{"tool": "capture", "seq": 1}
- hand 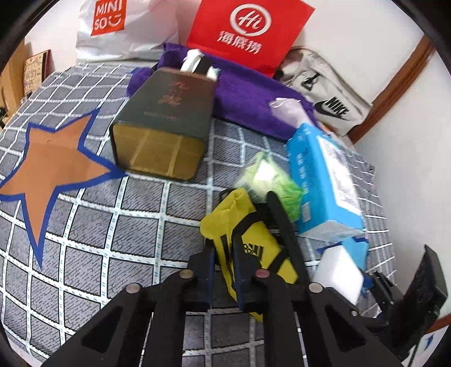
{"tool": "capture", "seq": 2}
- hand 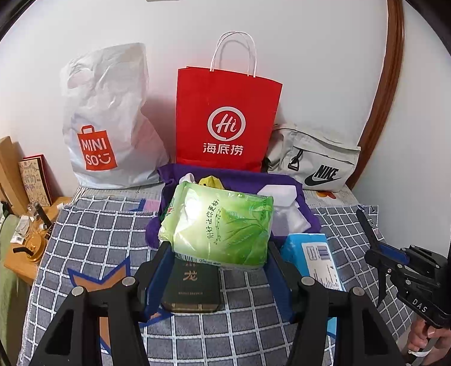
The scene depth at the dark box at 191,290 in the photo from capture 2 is 201 millimetres.
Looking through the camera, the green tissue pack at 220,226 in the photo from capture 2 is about 112 millimetres away.
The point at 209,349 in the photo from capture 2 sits 179 millimetres from the camera.
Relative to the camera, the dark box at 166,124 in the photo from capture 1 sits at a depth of 113 millimetres.
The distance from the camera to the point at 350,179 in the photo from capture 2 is 702 millimetres.
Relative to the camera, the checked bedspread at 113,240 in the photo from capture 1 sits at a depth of 117 millimetres.
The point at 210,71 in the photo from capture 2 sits 326 millimetres from the camera.
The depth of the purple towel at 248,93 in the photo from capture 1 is 312 millimetres.
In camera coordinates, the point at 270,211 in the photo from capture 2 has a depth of 119 millimetres.
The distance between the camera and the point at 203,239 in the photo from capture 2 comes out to 109 millimetres.
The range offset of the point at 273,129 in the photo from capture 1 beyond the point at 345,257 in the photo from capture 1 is 82 millimetres.
